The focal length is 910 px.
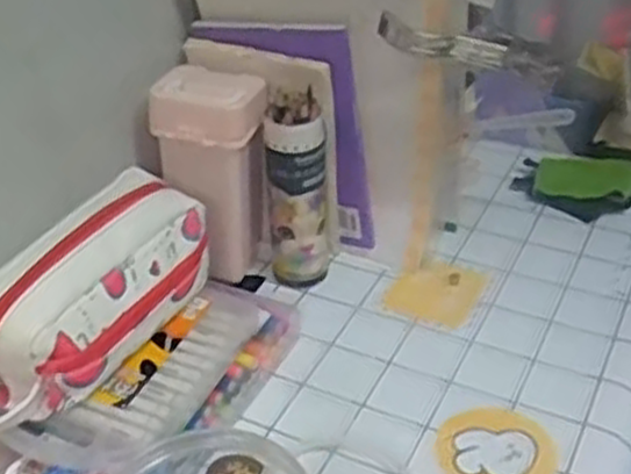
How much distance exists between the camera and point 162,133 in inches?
28.09

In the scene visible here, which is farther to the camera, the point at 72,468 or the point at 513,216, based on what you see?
the point at 513,216

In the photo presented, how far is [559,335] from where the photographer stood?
0.74m

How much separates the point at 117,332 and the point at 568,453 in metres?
0.32

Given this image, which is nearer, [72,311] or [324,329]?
[72,311]

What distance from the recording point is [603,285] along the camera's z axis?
2.618 ft

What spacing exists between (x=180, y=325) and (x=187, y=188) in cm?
13.3

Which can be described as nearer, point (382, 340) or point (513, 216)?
point (382, 340)

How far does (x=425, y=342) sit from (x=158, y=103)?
283 millimetres

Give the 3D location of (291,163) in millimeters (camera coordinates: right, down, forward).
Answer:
(-19, -59, 725)

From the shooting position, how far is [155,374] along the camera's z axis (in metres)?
0.64

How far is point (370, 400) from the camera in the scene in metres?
0.69

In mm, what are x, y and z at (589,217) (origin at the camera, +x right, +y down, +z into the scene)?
(264, -19, 888)

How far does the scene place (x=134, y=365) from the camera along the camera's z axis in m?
0.65

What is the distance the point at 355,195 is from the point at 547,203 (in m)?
0.23

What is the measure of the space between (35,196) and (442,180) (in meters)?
0.36

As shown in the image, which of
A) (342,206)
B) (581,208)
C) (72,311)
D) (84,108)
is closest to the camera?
(72,311)

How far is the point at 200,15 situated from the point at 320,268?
238 mm

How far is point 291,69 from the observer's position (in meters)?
0.73

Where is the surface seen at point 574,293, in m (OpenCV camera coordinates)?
(0.220, 0.047, 0.785)

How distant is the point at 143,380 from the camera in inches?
24.87

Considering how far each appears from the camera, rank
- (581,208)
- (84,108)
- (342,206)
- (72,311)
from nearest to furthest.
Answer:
(72,311) → (84,108) → (342,206) → (581,208)

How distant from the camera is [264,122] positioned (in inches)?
27.96
